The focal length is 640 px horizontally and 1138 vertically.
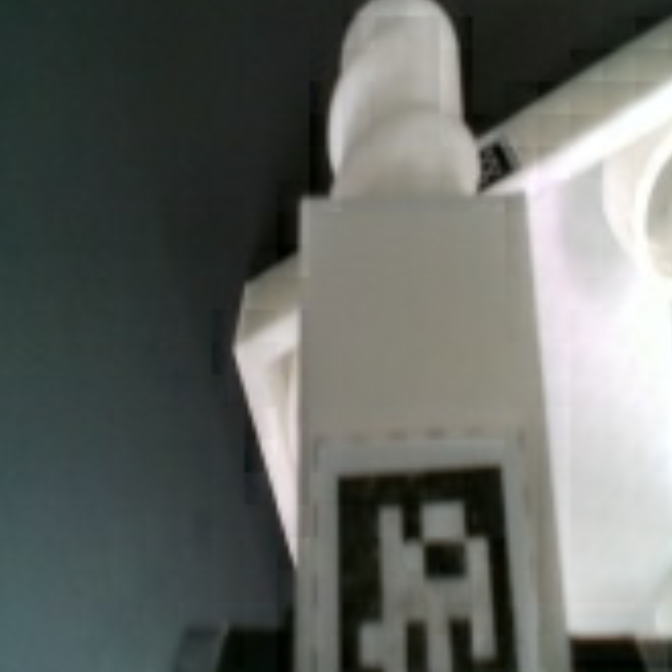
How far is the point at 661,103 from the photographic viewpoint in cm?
18.7

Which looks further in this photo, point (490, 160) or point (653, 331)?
point (653, 331)

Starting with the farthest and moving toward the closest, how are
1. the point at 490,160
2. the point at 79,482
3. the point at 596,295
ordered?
the point at 79,482 → the point at 596,295 → the point at 490,160

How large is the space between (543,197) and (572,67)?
2.6 cm

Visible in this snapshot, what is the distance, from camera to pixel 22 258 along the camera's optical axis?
0.752 ft

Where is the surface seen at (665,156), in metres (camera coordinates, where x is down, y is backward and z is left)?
(-0.031, -0.189, -0.100)

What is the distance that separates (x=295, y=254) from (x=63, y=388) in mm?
89

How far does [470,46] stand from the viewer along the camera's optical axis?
21.1 cm

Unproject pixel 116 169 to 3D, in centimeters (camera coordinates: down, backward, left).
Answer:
(-3.1, -22.2, 7.3)

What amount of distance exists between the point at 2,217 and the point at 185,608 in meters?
0.105

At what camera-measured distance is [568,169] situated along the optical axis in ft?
0.624

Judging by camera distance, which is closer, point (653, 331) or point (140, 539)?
point (653, 331)

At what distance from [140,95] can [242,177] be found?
0.035 metres

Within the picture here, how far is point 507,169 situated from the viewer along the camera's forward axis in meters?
0.198

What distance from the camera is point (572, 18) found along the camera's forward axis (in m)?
0.208

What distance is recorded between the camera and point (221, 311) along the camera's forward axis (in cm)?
23.2

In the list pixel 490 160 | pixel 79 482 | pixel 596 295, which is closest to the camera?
pixel 490 160

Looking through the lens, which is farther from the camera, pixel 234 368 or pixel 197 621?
pixel 197 621

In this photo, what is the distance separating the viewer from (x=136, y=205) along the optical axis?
224mm

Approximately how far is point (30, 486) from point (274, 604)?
0.094 m

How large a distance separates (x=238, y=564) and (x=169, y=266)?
0.072m

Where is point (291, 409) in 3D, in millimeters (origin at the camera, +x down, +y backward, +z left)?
(14, -214, 15)

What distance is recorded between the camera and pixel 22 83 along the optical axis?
0.710ft
